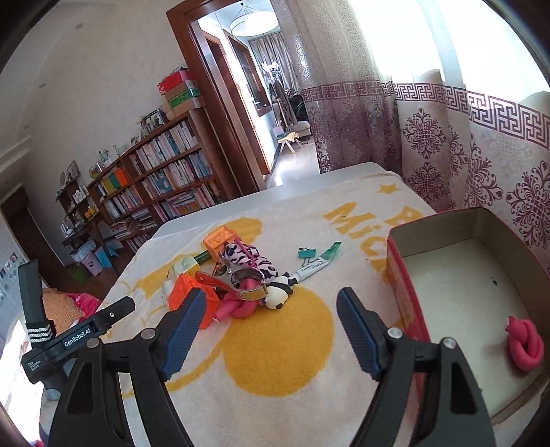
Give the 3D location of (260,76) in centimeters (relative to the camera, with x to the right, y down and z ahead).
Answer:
(-19.2, -282.8, 300.8)

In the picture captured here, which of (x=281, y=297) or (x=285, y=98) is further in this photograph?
(x=285, y=98)

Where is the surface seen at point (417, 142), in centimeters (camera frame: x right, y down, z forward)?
(39.5, -24.8, 42.7)

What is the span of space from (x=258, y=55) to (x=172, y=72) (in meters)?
2.781

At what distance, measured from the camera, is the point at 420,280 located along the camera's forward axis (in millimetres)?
206

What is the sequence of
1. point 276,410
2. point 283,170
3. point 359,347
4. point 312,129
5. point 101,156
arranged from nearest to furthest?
point 359,347, point 276,410, point 312,129, point 101,156, point 283,170

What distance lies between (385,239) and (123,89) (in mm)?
2114

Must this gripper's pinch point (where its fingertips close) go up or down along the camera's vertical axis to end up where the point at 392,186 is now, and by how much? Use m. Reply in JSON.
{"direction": "up", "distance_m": 0.142}

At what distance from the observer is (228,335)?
0.248 meters

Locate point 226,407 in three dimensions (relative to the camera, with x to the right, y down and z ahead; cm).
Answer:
(-4.6, 18.1, 16.3)

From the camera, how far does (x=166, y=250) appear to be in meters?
0.519

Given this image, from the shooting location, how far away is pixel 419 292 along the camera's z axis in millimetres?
195

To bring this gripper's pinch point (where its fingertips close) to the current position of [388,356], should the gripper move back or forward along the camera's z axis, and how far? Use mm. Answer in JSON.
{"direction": "back", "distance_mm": 68}

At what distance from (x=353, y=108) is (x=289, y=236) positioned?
41.7 centimetres

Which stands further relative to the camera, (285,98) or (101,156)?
(285,98)

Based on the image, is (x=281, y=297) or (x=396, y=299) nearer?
(x=396, y=299)

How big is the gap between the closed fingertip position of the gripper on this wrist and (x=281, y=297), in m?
0.134

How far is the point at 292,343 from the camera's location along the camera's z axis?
0.696 feet

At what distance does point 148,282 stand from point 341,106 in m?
0.675

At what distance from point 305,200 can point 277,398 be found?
1.324 ft

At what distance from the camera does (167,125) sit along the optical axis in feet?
4.036

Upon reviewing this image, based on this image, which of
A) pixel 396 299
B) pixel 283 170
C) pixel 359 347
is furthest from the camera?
pixel 283 170

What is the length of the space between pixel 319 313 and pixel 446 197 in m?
0.531

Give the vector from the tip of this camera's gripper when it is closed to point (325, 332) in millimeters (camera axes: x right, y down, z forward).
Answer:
(59, 70, 80)

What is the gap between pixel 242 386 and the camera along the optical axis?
7.17 inches

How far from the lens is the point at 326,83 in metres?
0.468

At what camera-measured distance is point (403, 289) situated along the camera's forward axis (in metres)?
0.174
